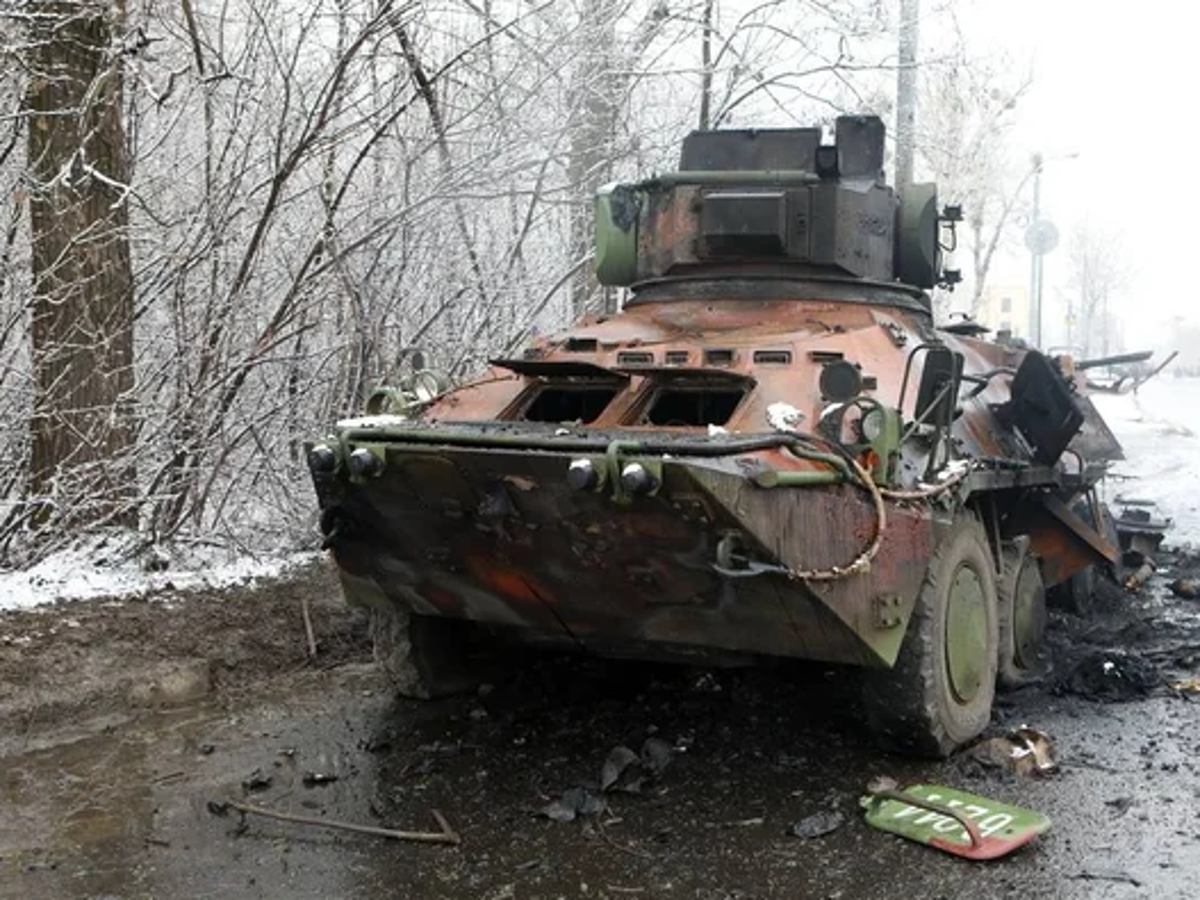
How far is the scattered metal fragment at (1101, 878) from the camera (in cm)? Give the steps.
Endpoints: (1071, 876), (1142, 884)
Actual size ≈ 23.9 cm
Size in the image = sqrt((1142 - 1071)^2 + (884 - 876)^2) = 71 px
Focal length ≈ 1390 px
Distance from the camera = focal length * actual size / size in the image = 1390 * 23.9 / 71 = 467.9 cm
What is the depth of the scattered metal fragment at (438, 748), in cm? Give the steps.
Endpoints: (419, 748), (461, 748)
Actual size ≈ 18.1 cm
Size in the image = 461 - 419 = 42 px
Distance from the camera = focal length * actual size / size in the image = 1390 * 18.1 / 42 = 599.0 cm
